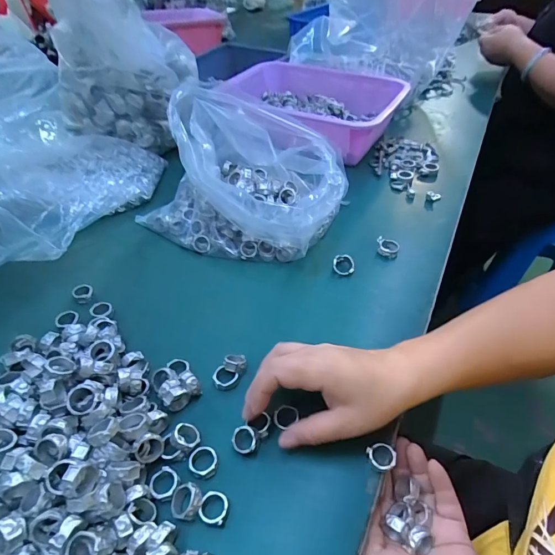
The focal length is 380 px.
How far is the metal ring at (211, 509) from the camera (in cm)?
27.0
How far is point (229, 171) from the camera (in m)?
0.41
